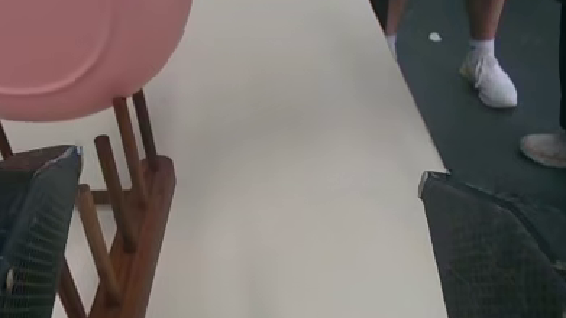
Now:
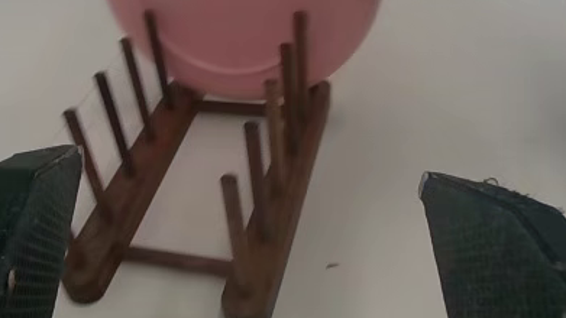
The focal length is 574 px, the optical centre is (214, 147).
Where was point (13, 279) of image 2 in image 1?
on the gripper
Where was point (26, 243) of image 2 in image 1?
on the gripper
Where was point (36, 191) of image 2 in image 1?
on the gripper
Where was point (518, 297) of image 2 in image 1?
on the gripper
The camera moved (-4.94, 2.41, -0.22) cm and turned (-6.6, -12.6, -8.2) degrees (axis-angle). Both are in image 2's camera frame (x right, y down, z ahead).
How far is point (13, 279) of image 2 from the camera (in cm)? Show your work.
Match in image 1: it moves with the camera, so can't triangulate
Estimated depth ≈ 7.0 cm
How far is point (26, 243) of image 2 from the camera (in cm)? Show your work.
Match in image 1: it moves with the camera, so can't triangulate
Estimated depth ≈ 7.4 cm
